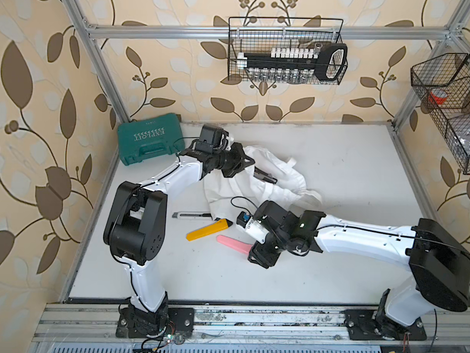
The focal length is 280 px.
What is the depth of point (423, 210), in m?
0.990
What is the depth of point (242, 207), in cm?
72.4
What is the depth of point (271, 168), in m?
1.001
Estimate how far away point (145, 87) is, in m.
1.124
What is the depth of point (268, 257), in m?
0.722
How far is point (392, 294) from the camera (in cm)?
62.7
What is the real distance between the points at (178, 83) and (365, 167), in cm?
79.9
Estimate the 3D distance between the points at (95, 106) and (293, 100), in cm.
76.3
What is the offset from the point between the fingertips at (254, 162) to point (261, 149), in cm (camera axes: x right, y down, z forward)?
2.1, -4.1, 0.3
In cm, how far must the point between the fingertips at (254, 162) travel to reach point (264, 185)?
9.5
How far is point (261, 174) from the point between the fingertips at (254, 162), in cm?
9.8
